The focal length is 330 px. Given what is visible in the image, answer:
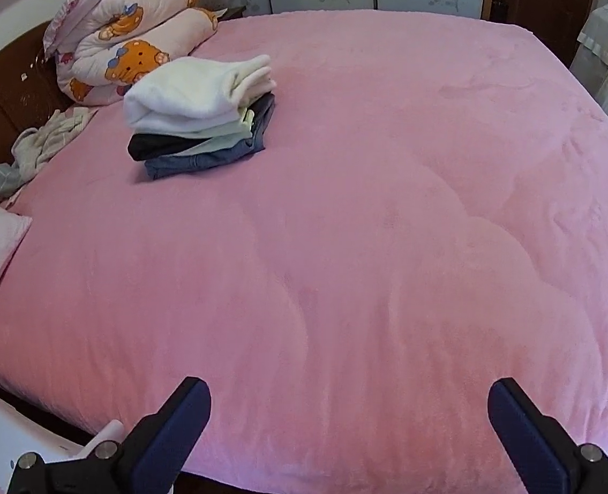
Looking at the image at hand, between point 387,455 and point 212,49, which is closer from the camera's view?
point 387,455

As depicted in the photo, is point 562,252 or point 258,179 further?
point 258,179

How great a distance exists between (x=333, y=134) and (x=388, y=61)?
422 millimetres

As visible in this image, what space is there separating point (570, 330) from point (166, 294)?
0.613 meters

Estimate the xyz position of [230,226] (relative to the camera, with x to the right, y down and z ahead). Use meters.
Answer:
(-0.123, -0.035, 0.541)

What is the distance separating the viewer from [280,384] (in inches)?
14.85

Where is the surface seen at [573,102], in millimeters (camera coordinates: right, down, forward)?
(773, -472, 664)

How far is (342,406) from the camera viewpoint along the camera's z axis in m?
0.350

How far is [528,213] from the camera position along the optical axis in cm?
45.9

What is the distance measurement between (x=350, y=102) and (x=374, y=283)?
48.2 cm

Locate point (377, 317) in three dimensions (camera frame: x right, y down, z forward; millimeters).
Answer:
(93, 90, 405)

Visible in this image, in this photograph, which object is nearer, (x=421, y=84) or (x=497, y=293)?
(x=497, y=293)

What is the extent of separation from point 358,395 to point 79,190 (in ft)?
2.775

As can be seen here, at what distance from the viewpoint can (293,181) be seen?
22.56 inches

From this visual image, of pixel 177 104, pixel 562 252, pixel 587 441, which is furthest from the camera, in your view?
pixel 177 104

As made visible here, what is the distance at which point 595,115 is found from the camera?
0.618 meters

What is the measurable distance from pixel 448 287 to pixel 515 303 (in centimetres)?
10.1

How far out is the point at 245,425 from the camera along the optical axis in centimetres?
35.5

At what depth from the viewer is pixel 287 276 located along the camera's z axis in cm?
46.6

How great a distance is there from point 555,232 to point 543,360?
0.753 feet

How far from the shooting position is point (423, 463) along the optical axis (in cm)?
30.3

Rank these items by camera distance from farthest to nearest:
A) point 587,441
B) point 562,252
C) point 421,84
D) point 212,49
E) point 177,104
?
1. point 212,49
2. point 421,84
3. point 177,104
4. point 562,252
5. point 587,441

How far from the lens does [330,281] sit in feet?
1.469
